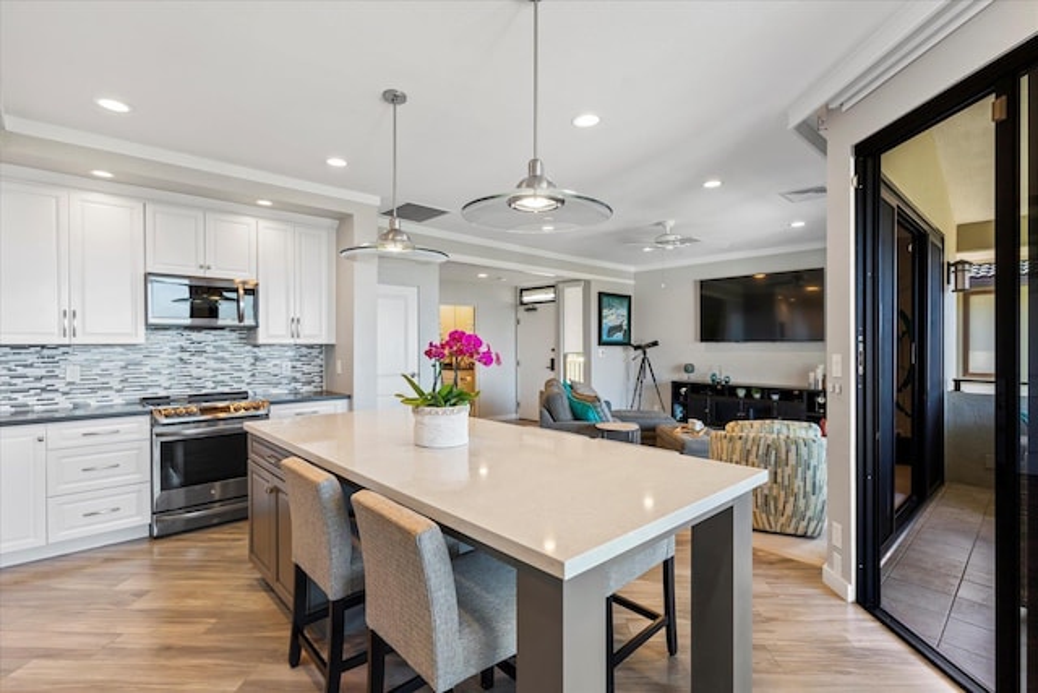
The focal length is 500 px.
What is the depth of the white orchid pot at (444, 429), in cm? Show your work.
Edges: (413, 426), (469, 426)
Physical size ≈ 22.9 cm
Apparent size = 469 − 413 = 56 px
Distance from the camera = focal length × physical size / apparent size = 500 × 22.9 / 56 = 204.5 cm
